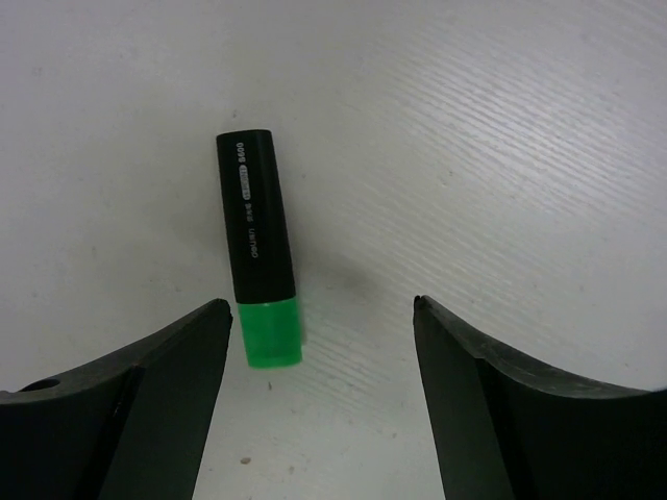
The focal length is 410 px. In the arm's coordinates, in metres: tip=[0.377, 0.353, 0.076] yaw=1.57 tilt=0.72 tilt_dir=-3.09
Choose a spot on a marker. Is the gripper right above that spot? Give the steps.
Marker: at (257, 250)
Spot straight below the gripper: (328, 280)
Gap right in the image ≈ -0.028 m
Gap up in the image ≈ 0.017 m
Image right, in the arm's axes = (cos(yaw), sin(yaw)) = (cos(1.57), sin(1.57)) = (0.001, 1.000)
Image up, in the arm's axes = (-sin(yaw), cos(yaw)) = (-1.000, 0.001)
Move = gap right * image right + gap up * image up = -0.028 * (0.001, 1.000) + 0.017 * (-1.000, 0.001) = (-0.017, -0.028) m
Goal = tip + move = (0.377, 0.353) + (-0.017, -0.028) = (0.360, 0.325) m
Length of the move = sqrt((-0.017)^2 + (-0.028)^2) = 0.033 m
Lined up (within 0.02 m)? 0.033 >= 0.02, so no
